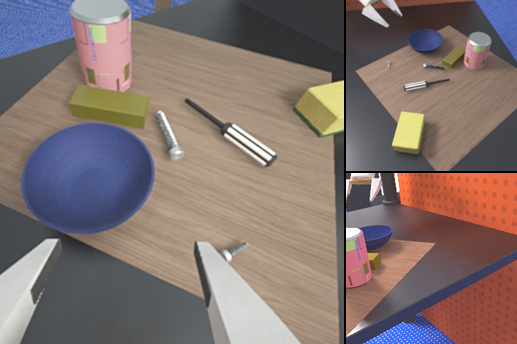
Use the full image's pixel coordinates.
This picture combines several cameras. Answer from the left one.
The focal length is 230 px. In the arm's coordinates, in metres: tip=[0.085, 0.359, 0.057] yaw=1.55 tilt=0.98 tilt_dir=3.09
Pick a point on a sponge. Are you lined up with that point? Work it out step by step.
Sponge: pixel (338, 107)
Spot straight below the gripper: (130, 277)
Gap right in the image ~ 0.266 m
Gap up in the image ~ 0.209 m
Image right, in the arm's axes = (cos(yaw), sin(yaw)) = (cos(1.55), sin(1.55)) = (0.021, 1.000)
Image up, in the arm's axes = (-sin(yaw), cos(yaw)) = (-1.000, 0.021)
Move = gap right * image right + gap up * image up = 0.266 * (0.021, 1.000) + 0.209 * (-1.000, 0.021) = (-0.203, 0.270) m
New position = tip + move = (0.085, 0.359) + (-0.203, 0.270) = (-0.118, 0.629) m
Length of the move = sqrt((-0.203)**2 + 0.270**2) = 0.338 m
Lined up (within 0.02 m)? 0.338 >= 0.02, so no
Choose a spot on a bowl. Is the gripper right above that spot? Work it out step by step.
Bowl: pixel (88, 178)
Spot straight below the gripper: (130, 277)
Gap right in the image ~ -0.055 m
Gap up in the image ~ 0.106 m
Image right, in the arm's axes = (cos(yaw), sin(yaw)) = (cos(1.55), sin(1.55)) = (0.021, 1.000)
Image up, in the arm's axes = (-sin(yaw), cos(yaw)) = (-1.000, 0.021)
Move = gap right * image right + gap up * image up = -0.055 * (0.021, 1.000) + 0.106 * (-1.000, 0.021) = (-0.107, -0.053) m
New position = tip + move = (0.085, 0.359) + (-0.107, -0.053) = (-0.022, 0.306) m
Length of the move = sqrt((-0.107)**2 + (-0.053)**2) = 0.119 m
Lined up (within 0.02 m)? 0.119 >= 0.02, so no
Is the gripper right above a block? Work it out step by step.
Block: pixel (110, 106)
Spot straight below the gripper: (130, 277)
Gap right in the image ~ -0.037 m
Gap up in the image ~ 0.205 m
Image right, in the arm's axes = (cos(yaw), sin(yaw)) = (cos(1.55), sin(1.55)) = (0.021, 1.000)
Image up, in the arm's axes = (-sin(yaw), cos(yaw)) = (-1.000, 0.021)
Move = gap right * image right + gap up * image up = -0.037 * (0.021, 1.000) + 0.205 * (-1.000, 0.021) = (-0.206, -0.033) m
New position = tip + move = (0.085, 0.359) + (-0.206, -0.033) = (-0.121, 0.326) m
Length of the move = sqrt((-0.206)**2 + (-0.033)**2) = 0.209 m
Lined up (within 0.02 m)? 0.209 >= 0.02, so no
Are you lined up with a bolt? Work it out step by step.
Bolt: pixel (233, 251)
Spot straight below the gripper: (130, 277)
Gap right in the image ~ 0.100 m
Gap up in the image ~ 0.025 m
Image right, in the arm's axes = (cos(yaw), sin(yaw)) = (cos(1.55), sin(1.55)) = (0.021, 1.000)
Image up, in the arm's axes = (-sin(yaw), cos(yaw)) = (-1.000, 0.021)
Move = gap right * image right + gap up * image up = 0.100 * (0.021, 1.000) + 0.025 * (-1.000, 0.021) = (-0.023, 0.101) m
New position = tip + move = (0.085, 0.359) + (-0.023, 0.101) = (0.062, 0.460) m
Length of the move = sqrt((-0.023)**2 + 0.101**2) = 0.104 m
Lined up (within 0.02 m)? 0.104 >= 0.02, so no
